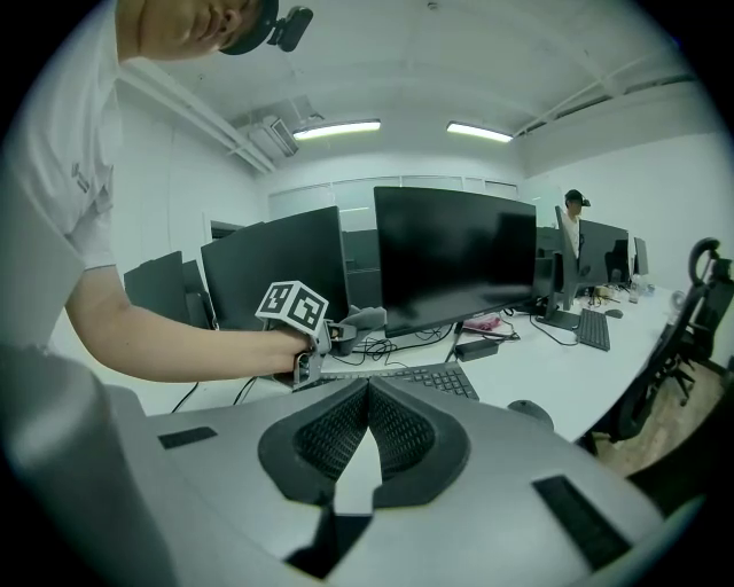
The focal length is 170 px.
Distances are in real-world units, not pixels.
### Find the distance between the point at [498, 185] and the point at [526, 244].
Roughly 357.4 cm.

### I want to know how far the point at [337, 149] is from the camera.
Estimated at 251.3 cm.

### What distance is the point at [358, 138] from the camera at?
246.5 cm.

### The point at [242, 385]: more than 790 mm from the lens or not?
No

